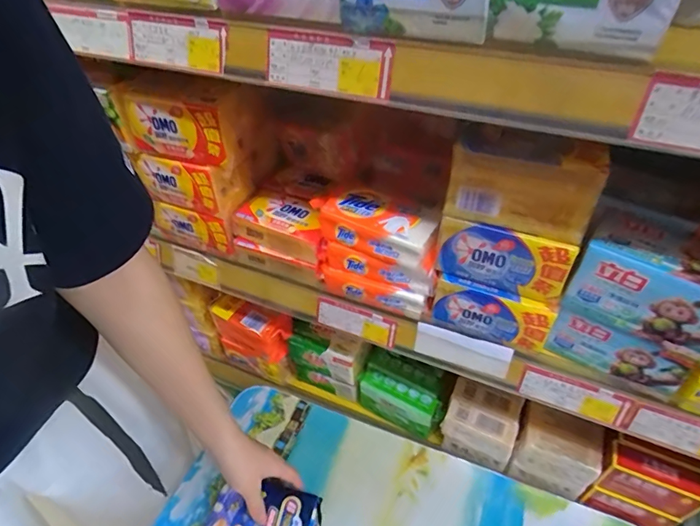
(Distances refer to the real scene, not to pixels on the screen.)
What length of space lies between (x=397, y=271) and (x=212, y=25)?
25.6 centimetres

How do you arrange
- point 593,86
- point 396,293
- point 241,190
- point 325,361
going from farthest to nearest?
point 325,361, point 241,190, point 396,293, point 593,86

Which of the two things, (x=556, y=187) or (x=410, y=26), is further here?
(x=556, y=187)

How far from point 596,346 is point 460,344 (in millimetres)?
120

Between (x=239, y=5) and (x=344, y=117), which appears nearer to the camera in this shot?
(x=239, y=5)

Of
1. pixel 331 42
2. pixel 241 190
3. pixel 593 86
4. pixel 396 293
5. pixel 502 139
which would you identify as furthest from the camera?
pixel 241 190

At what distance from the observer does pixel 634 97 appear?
0.23m

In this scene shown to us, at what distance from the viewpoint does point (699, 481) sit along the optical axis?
475 millimetres

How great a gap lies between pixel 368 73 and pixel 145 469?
544 millimetres

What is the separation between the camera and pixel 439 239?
1.282 feet

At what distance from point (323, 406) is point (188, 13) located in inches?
21.39

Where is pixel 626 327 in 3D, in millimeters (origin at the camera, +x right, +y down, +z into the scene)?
(225, 53, 355)

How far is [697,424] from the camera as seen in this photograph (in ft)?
1.24

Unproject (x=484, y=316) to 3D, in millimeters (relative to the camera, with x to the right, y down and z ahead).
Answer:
(127, 50, 414)

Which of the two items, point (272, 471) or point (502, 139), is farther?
point (272, 471)

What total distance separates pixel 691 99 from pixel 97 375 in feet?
1.81

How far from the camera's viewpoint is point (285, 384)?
0.72 metres

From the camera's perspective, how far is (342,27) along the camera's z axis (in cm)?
28.4

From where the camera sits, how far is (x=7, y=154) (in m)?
0.21

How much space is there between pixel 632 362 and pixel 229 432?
0.38 m

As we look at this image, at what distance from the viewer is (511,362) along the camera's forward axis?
43.1cm

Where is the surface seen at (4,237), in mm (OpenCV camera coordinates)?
(-177, -13, 223)

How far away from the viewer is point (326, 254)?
1.502 feet
